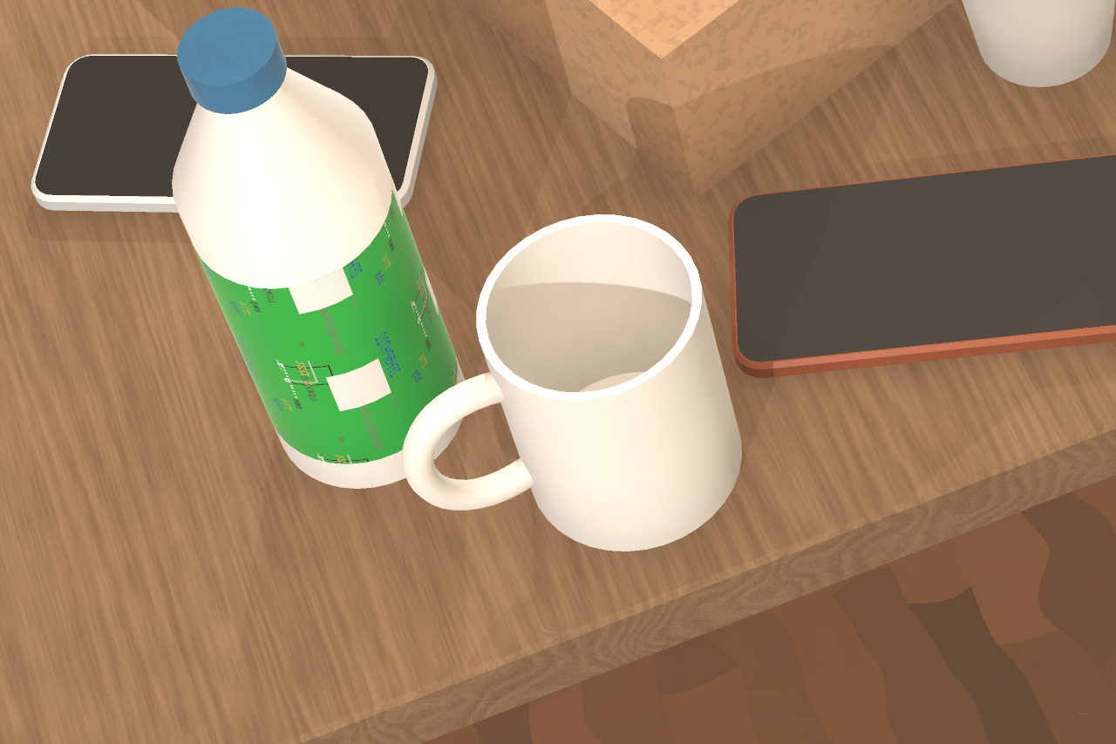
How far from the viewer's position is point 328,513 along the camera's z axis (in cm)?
117.1

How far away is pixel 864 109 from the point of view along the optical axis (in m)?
1.227

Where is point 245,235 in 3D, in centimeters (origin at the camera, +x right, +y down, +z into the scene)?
(-9.4, -4.1, 106.8)

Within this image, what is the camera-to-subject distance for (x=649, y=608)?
112.9 cm

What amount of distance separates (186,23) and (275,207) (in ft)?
0.870

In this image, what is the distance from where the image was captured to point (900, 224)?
1186 millimetres

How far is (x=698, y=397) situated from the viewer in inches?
43.25

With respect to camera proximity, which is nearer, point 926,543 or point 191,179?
point 191,179

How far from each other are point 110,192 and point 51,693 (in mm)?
200

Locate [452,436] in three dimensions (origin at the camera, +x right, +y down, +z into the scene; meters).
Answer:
(-0.035, 0.021, 1.178)

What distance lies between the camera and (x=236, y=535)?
3.849ft

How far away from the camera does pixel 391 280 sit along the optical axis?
1106 millimetres

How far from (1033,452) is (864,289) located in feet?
0.272

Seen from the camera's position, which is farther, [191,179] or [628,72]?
[628,72]

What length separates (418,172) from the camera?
1.248 metres

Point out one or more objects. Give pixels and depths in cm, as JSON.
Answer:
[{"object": "mug", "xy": [586, 338], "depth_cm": 115.7}]

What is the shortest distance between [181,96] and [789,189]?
227mm
